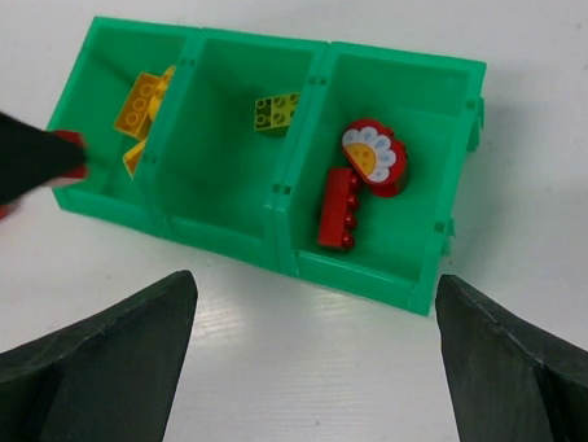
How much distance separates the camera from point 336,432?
39.0 cm

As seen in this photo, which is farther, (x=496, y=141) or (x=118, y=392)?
(x=496, y=141)

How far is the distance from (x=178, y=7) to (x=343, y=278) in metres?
0.369

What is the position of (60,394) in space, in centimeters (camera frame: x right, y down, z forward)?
(-3.5, 2.6, 8.0)

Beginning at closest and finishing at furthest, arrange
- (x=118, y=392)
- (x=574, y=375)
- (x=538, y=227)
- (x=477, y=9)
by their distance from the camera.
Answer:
1. (x=574, y=375)
2. (x=118, y=392)
3. (x=538, y=227)
4. (x=477, y=9)

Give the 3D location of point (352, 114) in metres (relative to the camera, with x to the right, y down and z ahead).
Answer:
(0.050, -0.089, 0.424)

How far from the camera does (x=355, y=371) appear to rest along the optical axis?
0.396 meters

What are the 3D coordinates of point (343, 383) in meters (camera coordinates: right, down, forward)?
(0.039, 0.127, 0.397)

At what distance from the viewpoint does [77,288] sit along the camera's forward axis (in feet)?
1.673

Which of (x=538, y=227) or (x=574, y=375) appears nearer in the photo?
(x=574, y=375)

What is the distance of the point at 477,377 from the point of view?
0.105m

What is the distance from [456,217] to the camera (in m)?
0.399

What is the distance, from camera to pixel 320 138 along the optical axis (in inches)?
15.13

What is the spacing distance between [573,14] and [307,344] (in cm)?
35.2

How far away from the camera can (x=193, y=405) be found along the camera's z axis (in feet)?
1.432

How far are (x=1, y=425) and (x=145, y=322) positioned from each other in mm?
48

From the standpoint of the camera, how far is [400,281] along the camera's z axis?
35.6cm

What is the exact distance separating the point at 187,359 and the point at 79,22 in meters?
0.416

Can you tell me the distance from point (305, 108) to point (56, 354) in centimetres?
31.6

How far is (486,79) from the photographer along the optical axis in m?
0.420

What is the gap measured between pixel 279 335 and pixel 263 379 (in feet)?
0.123

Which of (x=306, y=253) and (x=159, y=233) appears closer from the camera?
(x=306, y=253)

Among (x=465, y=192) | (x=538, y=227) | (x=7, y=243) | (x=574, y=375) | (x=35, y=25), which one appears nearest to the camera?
(x=574, y=375)
